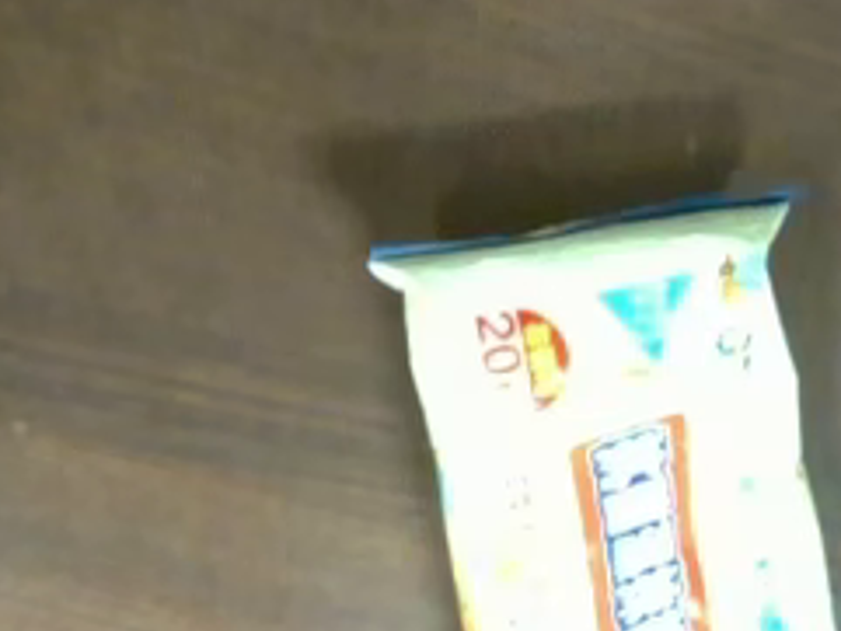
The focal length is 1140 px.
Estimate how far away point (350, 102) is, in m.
0.377
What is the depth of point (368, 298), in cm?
38.0
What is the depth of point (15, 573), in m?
0.372
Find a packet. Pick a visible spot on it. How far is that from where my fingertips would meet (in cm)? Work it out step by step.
Where the fingertips would meet: at (389, 588), depth ≈ 9.5 cm
Packet: at (594, 339), depth ≈ 34.7 cm
Forward = object depth - fingertip depth = 34.7 - 9.5 = 25.2 cm
Right of the fingertips ≈ 6.0 cm
Down from the fingertips ≈ 1.3 cm
Straight-line distance = √(forward² + right² + down²) = √(25.2² + 6.0² + 1.3²) = 25.9 cm
